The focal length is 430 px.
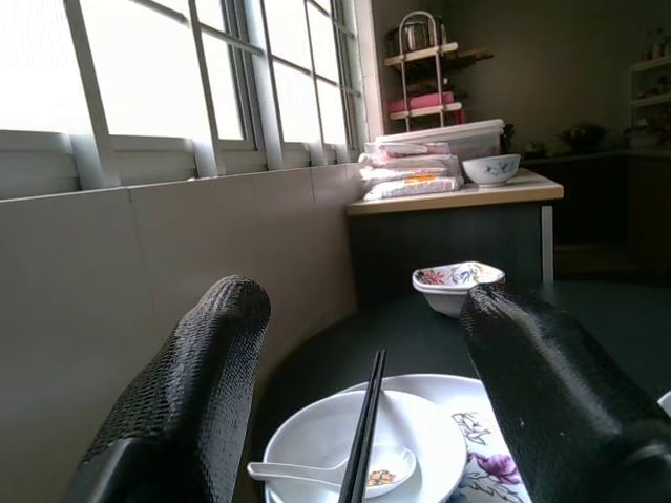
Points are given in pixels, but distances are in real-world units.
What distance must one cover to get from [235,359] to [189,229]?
360 millimetres

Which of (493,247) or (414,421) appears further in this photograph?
(493,247)

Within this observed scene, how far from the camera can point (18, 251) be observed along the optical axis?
26.4 centimetres

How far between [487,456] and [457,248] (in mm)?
569

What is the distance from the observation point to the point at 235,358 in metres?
0.076

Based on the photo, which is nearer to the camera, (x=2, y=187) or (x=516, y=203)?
(x=2, y=187)

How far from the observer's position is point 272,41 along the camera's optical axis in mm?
800

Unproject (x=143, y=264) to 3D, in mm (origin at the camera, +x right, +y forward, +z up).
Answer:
(-160, 356, -10)

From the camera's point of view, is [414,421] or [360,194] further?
[360,194]

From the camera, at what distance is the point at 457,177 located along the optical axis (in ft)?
2.947

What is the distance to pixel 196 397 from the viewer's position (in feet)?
0.205

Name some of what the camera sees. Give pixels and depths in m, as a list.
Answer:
- white spoon (320, 472): 0.273 m

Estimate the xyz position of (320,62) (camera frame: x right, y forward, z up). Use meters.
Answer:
(-0.035, 1.001, 0.445)

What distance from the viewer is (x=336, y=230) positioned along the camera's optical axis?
2.699 feet

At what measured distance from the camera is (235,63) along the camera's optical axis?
0.712 m

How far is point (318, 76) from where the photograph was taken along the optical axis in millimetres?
963

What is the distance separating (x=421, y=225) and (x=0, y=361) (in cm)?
71.0

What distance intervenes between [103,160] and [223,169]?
191mm
